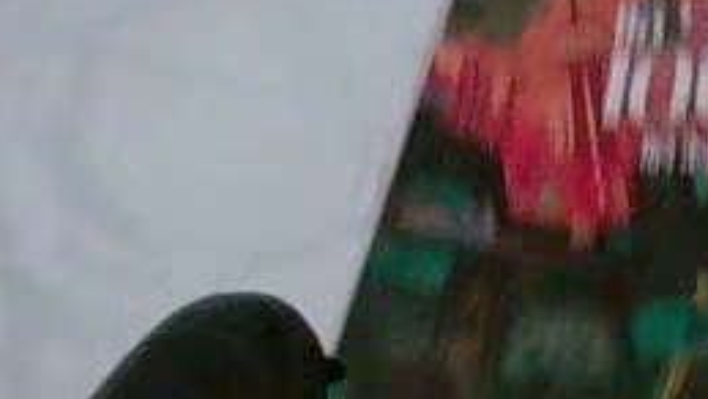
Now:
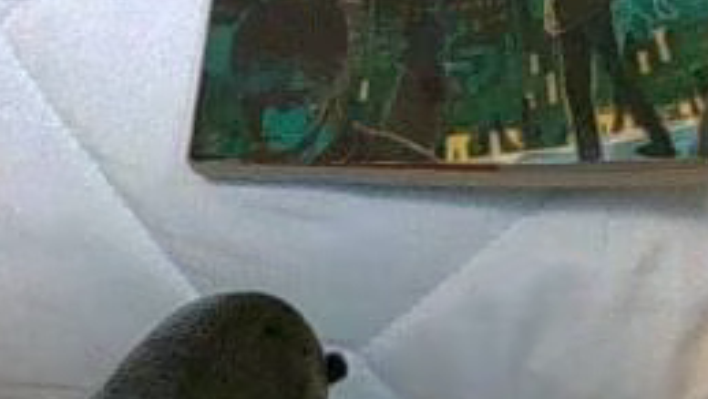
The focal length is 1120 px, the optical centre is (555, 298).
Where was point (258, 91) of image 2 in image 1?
out of view
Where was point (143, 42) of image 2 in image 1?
hidden
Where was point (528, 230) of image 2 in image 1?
out of view
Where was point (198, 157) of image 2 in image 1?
out of view
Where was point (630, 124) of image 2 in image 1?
out of view
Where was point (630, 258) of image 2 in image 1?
out of view
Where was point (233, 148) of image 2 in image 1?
out of view
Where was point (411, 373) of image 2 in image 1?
out of view
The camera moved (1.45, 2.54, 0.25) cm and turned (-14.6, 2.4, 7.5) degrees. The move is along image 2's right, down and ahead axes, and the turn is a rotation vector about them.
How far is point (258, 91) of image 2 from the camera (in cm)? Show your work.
Same point in image 1: out of view, so can't triangulate
Depth ≈ 27.0 cm
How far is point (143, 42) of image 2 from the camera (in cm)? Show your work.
Same point in image 1: hidden, so can't triangulate
Depth ≈ 28.2 cm
